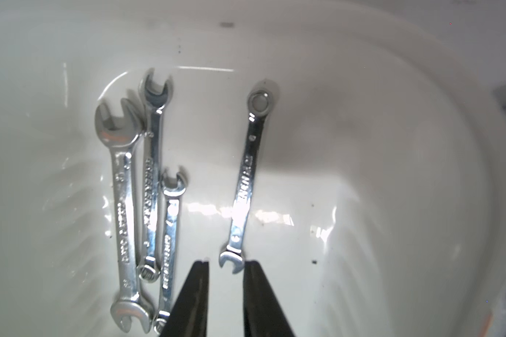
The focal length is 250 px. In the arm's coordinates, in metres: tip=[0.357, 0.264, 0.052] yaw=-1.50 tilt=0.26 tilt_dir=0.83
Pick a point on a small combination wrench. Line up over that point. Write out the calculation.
Small combination wrench: at (156, 101)
Where the gripper would land: (235, 211)
Error right in the image ≈ -0.040 m
Error up in the image ≈ 0.055 m
Image right, in the arm's axes = (cos(yaw), sin(yaw)) = (cos(-1.50), sin(-1.50)) = (0.071, -0.997)
Image up, in the arm's axes = (-sin(yaw), cos(yaw)) = (0.997, 0.071)
Move = error right * image right + error up * image up = -0.040 * (0.071, -0.997) + 0.055 * (0.997, 0.071) = (0.052, 0.044) m
Goal = tip + move = (0.357, 0.264) + (0.052, 0.044) = (0.409, 0.308) m
Distance to move = sqrt(0.052^2 + 0.044^2) = 0.068 m
Already lined up (within 0.02 m)? 0.068 >= 0.02, so no
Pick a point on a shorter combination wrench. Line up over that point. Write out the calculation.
Shorter combination wrench: at (259, 98)
Where the gripper would land: (235, 211)
Error right in the image ≈ 0.010 m
Error up in the image ≈ 0.058 m
Image right, in the arm's axes = (cos(yaw), sin(yaw)) = (cos(-1.50), sin(-1.50)) = (0.071, -0.997)
Image up, in the arm's axes = (-sin(yaw), cos(yaw)) = (0.997, 0.071)
Move = error right * image right + error up * image up = 0.010 * (0.071, -0.997) + 0.058 * (0.997, 0.071) = (0.059, -0.006) m
Goal = tip + move = (0.357, 0.264) + (0.059, -0.006) = (0.416, 0.258) m
Distance to move = sqrt(0.059^2 + (-0.006)^2) = 0.059 m
Already lined up (within 0.02 m)? 0.059 >= 0.02, so no
